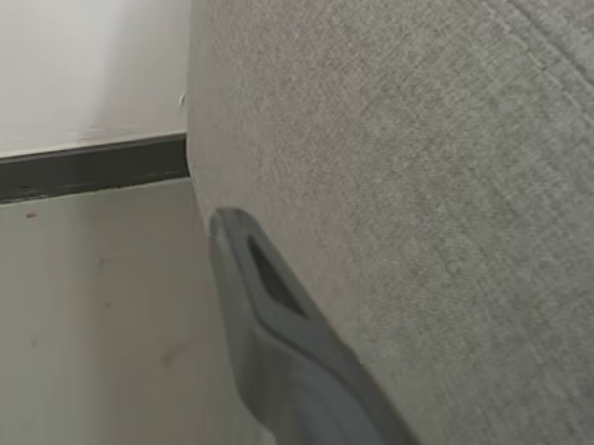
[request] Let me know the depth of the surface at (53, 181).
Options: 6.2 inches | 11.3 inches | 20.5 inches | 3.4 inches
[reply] 20.5 inches
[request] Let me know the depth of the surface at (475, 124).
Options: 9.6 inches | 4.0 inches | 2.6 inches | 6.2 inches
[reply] 6.2 inches
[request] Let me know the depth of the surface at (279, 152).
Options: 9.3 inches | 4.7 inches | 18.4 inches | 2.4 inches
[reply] 9.3 inches
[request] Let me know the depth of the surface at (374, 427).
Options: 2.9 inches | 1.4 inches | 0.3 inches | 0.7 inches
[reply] 2.9 inches
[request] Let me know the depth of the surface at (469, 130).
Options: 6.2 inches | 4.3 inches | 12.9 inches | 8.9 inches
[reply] 6.2 inches
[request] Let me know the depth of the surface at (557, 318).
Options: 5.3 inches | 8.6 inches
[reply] 5.3 inches
